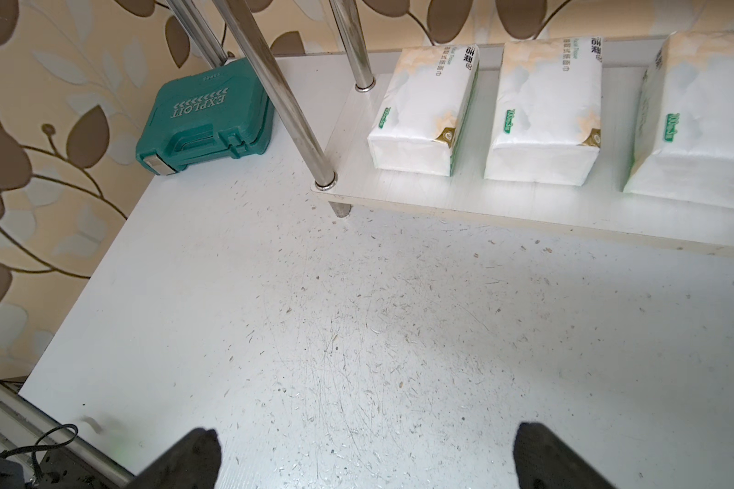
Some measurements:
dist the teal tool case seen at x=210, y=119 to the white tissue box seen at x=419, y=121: 39.2 cm
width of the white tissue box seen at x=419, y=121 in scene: 9.0 cm
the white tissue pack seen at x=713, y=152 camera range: 22.8 cm
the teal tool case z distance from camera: 52.9 cm
